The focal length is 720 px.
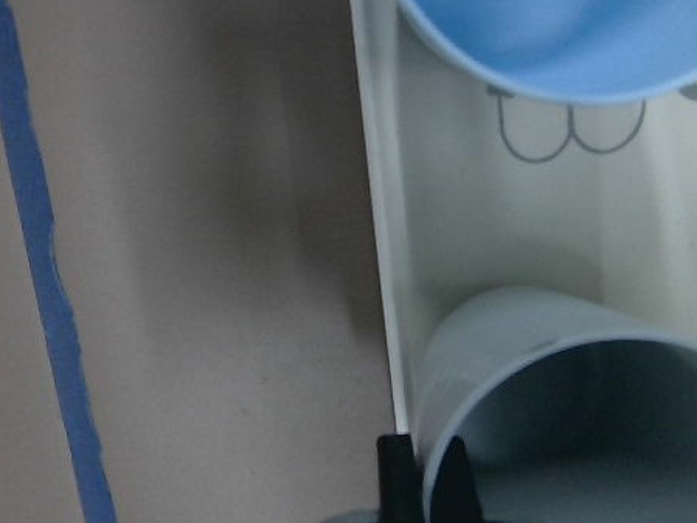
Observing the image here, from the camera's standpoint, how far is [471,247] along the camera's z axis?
0.208 meters

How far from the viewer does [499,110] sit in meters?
0.201

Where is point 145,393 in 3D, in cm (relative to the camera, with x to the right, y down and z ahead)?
(-6.1, 3.9, 21.9)

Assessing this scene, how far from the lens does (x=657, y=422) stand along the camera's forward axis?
0.643ft

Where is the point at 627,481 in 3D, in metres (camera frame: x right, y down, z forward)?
(0.077, 0.061, 0.200)

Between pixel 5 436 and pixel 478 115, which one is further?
pixel 5 436

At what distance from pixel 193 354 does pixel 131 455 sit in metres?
0.038

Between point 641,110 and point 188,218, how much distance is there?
13.3cm

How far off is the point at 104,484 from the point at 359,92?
142 mm

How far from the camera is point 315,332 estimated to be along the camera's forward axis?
21.5 centimetres

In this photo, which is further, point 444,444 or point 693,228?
point 693,228

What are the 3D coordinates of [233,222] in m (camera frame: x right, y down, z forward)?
(-0.033, -0.011, 0.209)

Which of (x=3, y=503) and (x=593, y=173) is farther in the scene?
(x=3, y=503)

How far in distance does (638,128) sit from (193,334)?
0.466ft

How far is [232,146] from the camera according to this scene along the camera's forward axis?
20.5 centimetres

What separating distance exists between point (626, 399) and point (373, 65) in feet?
0.394

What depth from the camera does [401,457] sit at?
0.149 metres

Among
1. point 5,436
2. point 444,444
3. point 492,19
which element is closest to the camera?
point 444,444

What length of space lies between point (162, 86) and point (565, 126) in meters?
0.115

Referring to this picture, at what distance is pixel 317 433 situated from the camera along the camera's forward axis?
0.725 feet

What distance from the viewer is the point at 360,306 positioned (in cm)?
21.4

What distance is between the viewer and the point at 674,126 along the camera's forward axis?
20.1 centimetres

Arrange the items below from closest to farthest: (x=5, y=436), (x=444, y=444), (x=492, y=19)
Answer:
1. (x=444, y=444)
2. (x=492, y=19)
3. (x=5, y=436)
